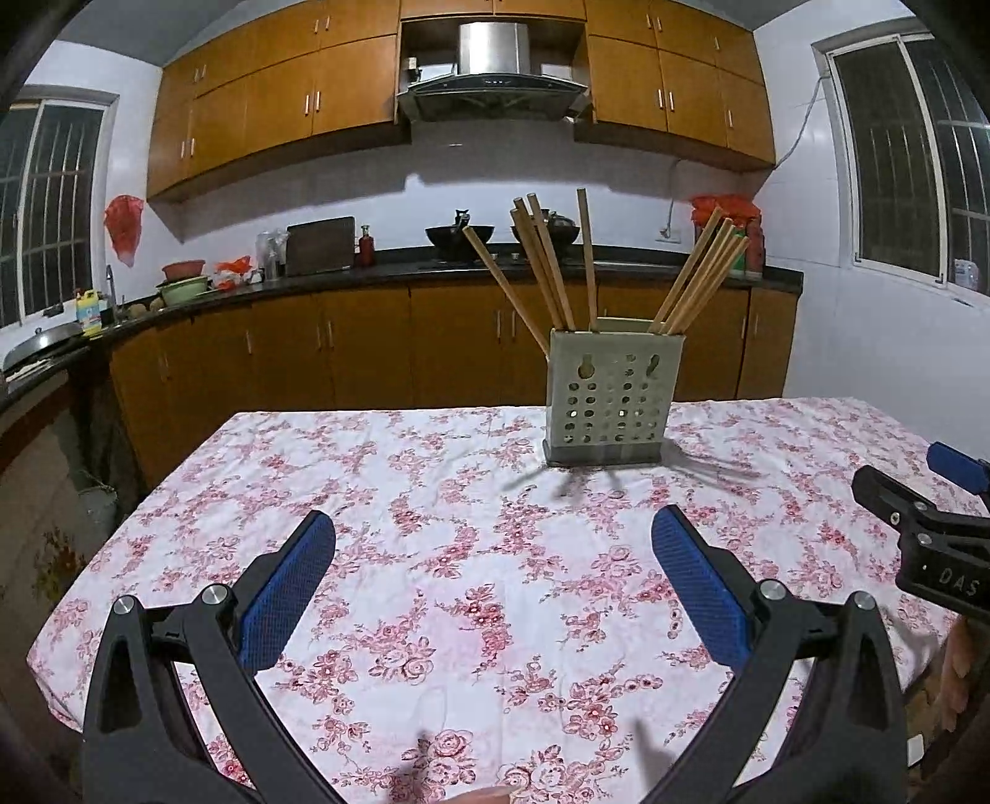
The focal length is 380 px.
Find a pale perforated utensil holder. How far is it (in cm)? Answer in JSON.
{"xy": [610, 383], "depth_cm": 35.1}
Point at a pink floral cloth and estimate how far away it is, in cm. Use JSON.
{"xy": [493, 626], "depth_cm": 20.9}
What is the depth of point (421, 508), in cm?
32.1
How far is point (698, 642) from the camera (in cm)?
17.9
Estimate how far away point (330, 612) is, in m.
0.209
